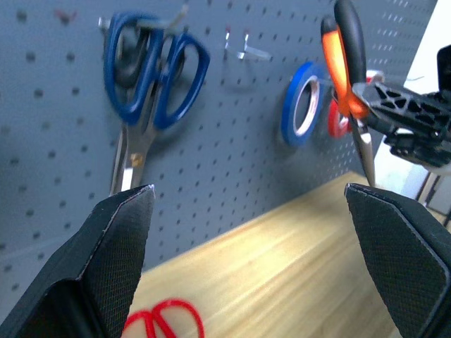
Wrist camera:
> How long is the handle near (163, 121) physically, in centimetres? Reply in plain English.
The overall length of the handle near (163, 121) works out to 7 cm.
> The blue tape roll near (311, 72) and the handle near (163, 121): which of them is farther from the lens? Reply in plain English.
Comparing the blue tape roll near (311, 72) with the handle near (163, 121), the object at greater depth is the blue tape roll.
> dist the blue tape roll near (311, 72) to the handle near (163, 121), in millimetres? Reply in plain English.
The direct distance between the blue tape roll near (311, 72) and the handle near (163, 121) works out to 231 mm.
